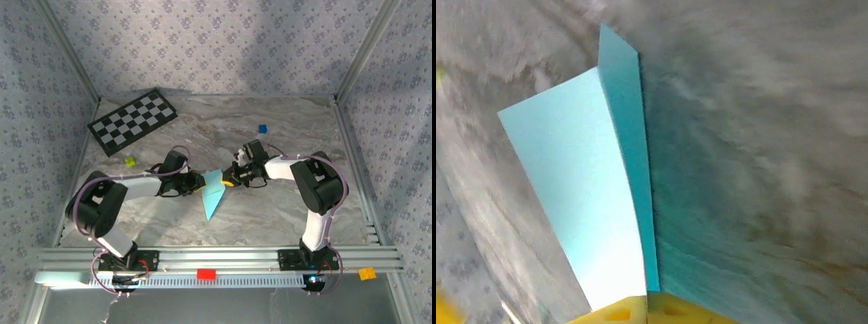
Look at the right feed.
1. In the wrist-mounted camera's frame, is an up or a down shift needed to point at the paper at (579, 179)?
Up
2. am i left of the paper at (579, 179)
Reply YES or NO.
NO
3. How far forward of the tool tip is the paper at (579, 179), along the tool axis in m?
0.051 meters
